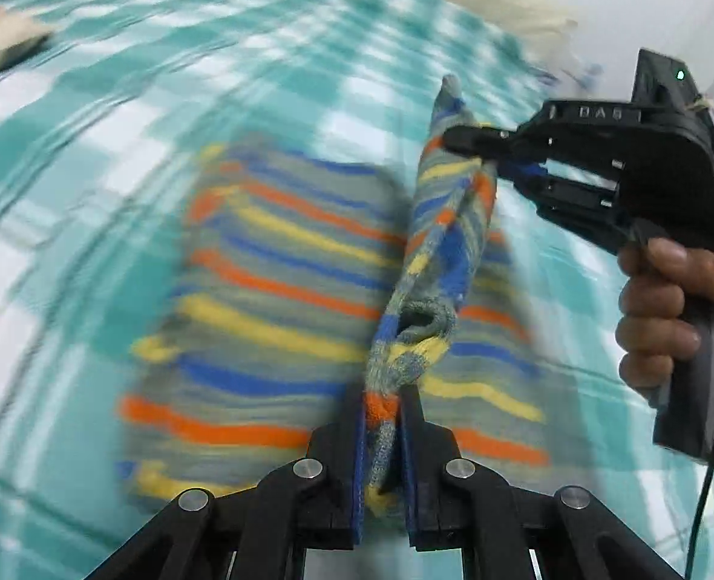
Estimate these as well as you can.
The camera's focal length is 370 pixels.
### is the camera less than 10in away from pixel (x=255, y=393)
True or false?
true

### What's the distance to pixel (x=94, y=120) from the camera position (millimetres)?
around 213mm

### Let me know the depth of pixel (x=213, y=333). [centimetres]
around 16.2cm

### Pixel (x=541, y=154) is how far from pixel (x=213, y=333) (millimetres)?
around 196mm

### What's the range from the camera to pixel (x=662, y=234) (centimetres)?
around 13.0cm

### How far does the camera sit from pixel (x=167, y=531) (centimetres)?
around 5.3cm

